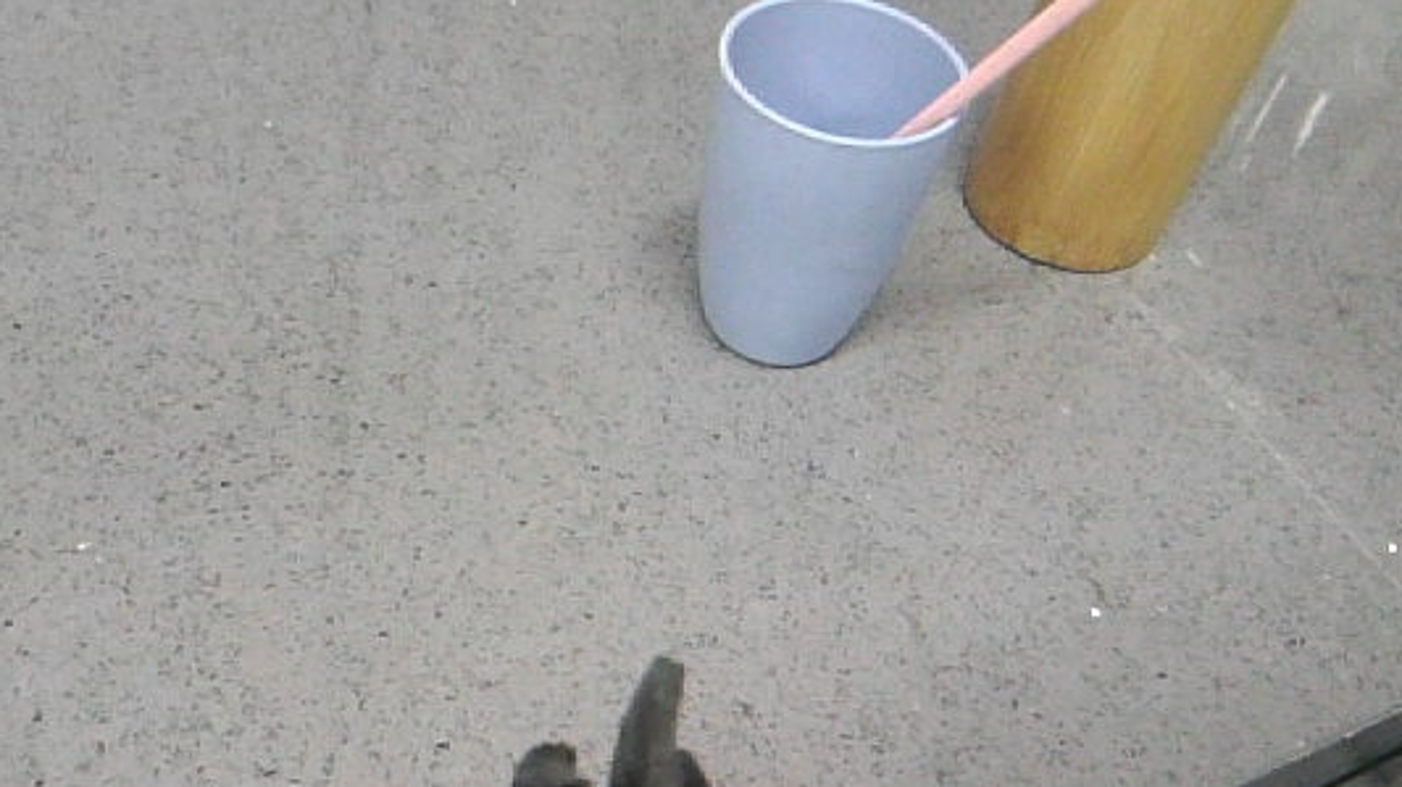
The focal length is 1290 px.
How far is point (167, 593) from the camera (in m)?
0.381
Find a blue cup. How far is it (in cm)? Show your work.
Pixel: (811, 190)
Endpoints: (705, 164), (923, 197)
Apparent span = sqrt((923 - 705)^2 + (197 - 164)^2) = 220 px
Actual span ≈ 6.9 cm
Depth = focal length * actual span / apparent span = 1290 * 6.9 / 220 = 40.5 cm
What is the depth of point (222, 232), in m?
0.475
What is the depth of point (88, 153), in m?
0.492
